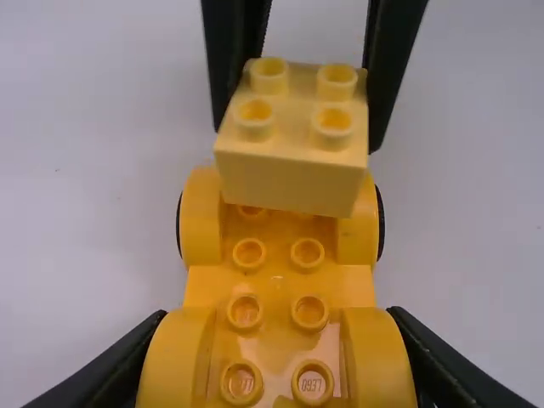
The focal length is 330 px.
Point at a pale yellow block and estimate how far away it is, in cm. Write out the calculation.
Location: (291, 174)
Endpoints: (221, 125), (367, 145)
Apparent size = sqrt((367 - 221)^2 + (145 - 125)^2) = 147 px
Real size: about 3.2 cm
Distance = focal length * real size / apparent size = 330 * 3.2 / 147 = 7.2 cm
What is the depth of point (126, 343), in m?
0.073
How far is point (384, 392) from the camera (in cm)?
6.5
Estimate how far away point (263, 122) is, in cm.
6.9
